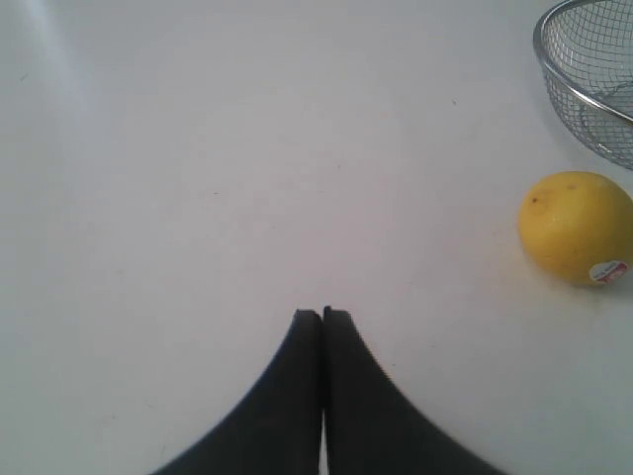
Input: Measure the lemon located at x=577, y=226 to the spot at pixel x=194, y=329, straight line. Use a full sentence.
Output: The actual distance between the lemon located at x=577, y=226 and the spot at pixel x=194, y=329 is close to 7.6 inches.
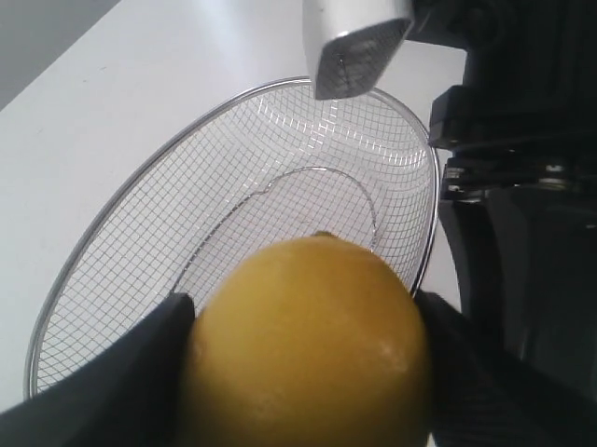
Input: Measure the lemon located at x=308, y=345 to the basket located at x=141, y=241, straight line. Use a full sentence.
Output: The actual distance between the lemon located at x=308, y=345 and the basket located at x=141, y=241 is close to 11.3 inches.
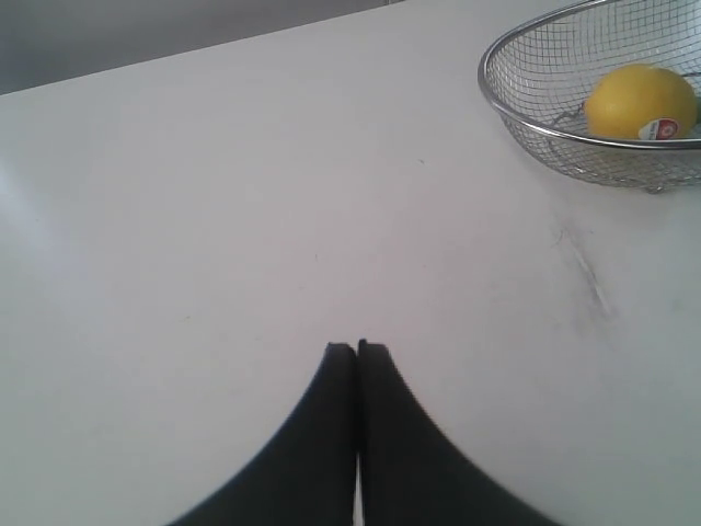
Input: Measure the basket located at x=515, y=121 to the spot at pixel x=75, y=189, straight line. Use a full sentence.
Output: The actual distance between the basket located at x=515, y=121 and the spot at pixel x=75, y=189 is close to 14.2 inches.
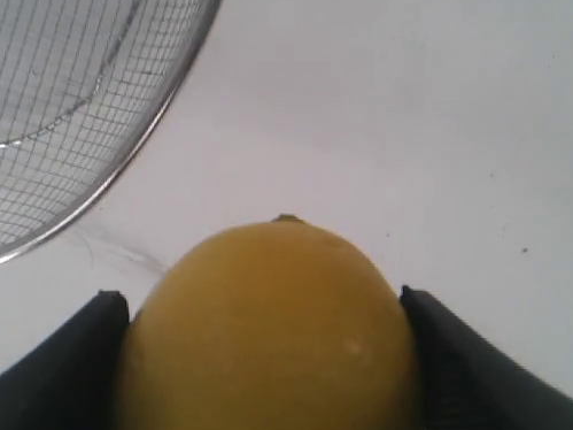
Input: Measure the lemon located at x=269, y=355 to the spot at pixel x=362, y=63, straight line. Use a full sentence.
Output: The actual distance between the lemon located at x=269, y=355 and the spot at pixel x=362, y=63 is close to 8.5 inches.
